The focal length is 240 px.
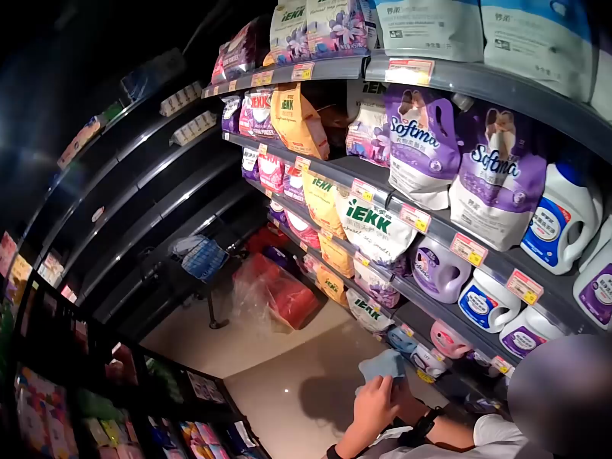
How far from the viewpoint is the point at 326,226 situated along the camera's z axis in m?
0.894

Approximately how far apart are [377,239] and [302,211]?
0.460 metres

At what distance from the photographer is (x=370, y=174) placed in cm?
57.1

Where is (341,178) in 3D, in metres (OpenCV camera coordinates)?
(0.093, -0.136, 0.617)

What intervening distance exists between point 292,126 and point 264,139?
0.991 ft

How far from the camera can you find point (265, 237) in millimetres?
2241

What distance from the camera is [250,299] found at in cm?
162.1

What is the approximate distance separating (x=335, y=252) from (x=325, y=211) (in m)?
0.342

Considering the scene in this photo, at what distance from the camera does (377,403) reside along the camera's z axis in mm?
332

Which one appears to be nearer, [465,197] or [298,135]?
[465,197]

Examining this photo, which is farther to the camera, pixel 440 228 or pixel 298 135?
pixel 298 135

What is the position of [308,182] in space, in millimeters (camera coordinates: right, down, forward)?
(7, -178, 874)

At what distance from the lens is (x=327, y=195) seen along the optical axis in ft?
2.664

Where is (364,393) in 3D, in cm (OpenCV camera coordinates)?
(11.3, 31.7, 36.4)

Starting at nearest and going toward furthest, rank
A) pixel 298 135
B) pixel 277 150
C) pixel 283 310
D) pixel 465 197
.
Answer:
pixel 465 197
pixel 298 135
pixel 277 150
pixel 283 310

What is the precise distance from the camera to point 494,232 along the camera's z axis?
30.6cm

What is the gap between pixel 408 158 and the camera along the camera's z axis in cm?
41.4

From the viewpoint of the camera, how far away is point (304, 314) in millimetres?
1625

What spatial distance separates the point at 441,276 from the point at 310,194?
547 mm

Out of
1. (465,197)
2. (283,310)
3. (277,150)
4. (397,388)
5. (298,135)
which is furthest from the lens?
(283,310)

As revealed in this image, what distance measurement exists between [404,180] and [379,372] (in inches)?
17.10

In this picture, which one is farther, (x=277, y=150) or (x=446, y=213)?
(x=277, y=150)

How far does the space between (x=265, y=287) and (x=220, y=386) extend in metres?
0.885
